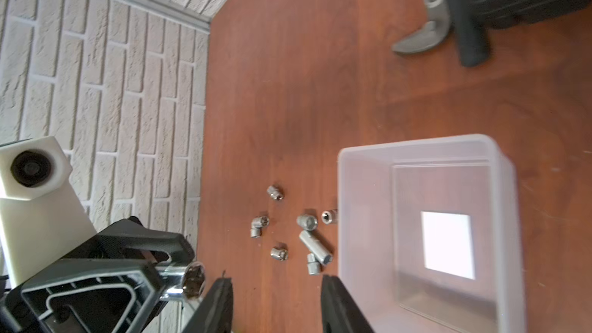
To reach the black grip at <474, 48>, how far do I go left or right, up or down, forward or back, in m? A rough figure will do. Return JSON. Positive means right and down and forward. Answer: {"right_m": 0.15, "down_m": -0.06, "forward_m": 0.15}
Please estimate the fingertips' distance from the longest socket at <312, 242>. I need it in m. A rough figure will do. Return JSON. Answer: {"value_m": 0.24}
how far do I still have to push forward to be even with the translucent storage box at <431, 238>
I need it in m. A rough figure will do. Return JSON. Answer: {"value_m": 0.10}
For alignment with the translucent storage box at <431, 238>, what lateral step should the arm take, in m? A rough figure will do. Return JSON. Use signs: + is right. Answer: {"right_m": 0.13}
